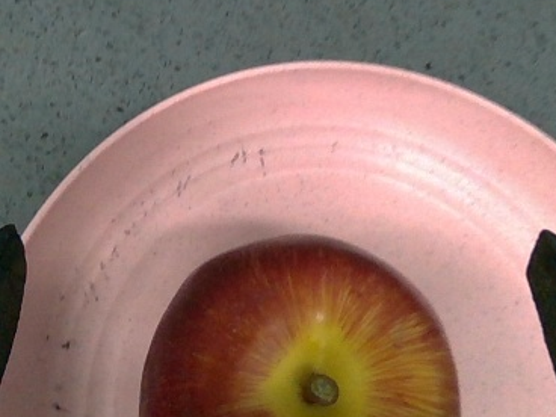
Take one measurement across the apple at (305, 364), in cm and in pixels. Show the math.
True size ≈ 6.8 cm
Opposite edges: (145, 364), (454, 364)
Size in the image = 454 - 145 = 309 px
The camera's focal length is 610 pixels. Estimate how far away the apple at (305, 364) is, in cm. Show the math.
Distance = focal length · true size / size in the image = 610 · 6.8 / 309 = 13.4 cm
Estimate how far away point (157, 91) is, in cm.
23.4
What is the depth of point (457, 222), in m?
0.213
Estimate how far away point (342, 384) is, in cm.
12.4
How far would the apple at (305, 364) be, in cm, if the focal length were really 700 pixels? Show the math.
Distance = focal length · true size / size in the image = 700 · 6.8 / 309 = 15.4 cm
